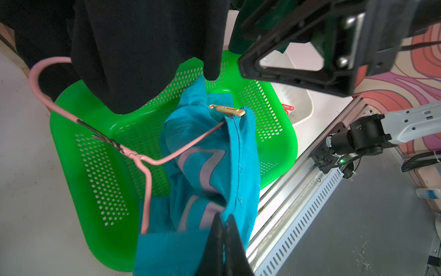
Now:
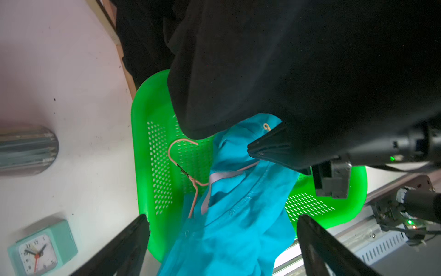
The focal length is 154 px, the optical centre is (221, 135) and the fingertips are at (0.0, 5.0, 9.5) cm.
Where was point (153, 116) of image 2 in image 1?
[81, 128]
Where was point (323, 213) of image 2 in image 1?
[270, 169]
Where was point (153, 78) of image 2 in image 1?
[71, 88]
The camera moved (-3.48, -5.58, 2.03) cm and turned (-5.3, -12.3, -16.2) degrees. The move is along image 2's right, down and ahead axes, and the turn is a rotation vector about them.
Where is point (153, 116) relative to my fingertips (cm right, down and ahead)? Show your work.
In image 1: (81, 128)
Lens distortion: small
With the camera's turn undone = (81, 128) rotated by (5.3, 12.3, 16.2) degrees = (138, 86)
Parallax in y = 86 - 116 = -30 px
Pixels from centre = 86 - 135 = -49 px
Depth = (focal length * move down - pixels from centre * move ahead) / parallax = (154 * (-5.58) - (-49) * 2.03) / (-30) = (-859.32 - (-99.47)) / (-30) = -759.85 / (-30) = 25.3 cm
Right of the camera = (x - centre x) * depth / focal length = (153 - 221) * 25.3 / 154 = -11.2 cm
Down from the camera = (y - centre y) * depth / focal length = (116 - 135) * 25.3 / 154 = -3.1 cm
Offset = (right, down, depth) - fingertips = (-11.2, -3.1, 25.3) - (0.0, 5.0, 9.5) = (-11.2, -8.1, 15.8) cm
Between the fingers? no
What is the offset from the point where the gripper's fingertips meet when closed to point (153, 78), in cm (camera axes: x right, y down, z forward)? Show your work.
In image 1: (71, 88)
Lens distortion: small
With the camera's turn undone = (71, 88) rotated by (5.3, 12.3, 16.2) degrees = (138, 49)
Parallax in y = 49 - 78 = -29 px
Pixels from centre = 49 - 135 = -86 px
Depth = (focal length * move down - pixels from centre * move ahead) / parallax = (154 * (-5.58) - (-86) * 2.03) / (-29) = (-859.32 - (-174.58)) / (-29) = -684.74 / (-29) = 23.6 cm
Right of the camera ~ -10.4 cm
Down from the camera ~ -8.2 cm
Offset = (right, down, depth) - fingertips = (-10.4, -8.2, 23.6) - (0.0, 5.0, 9.5) = (-10.4, -13.2, 14.1) cm
Between the fingers? no
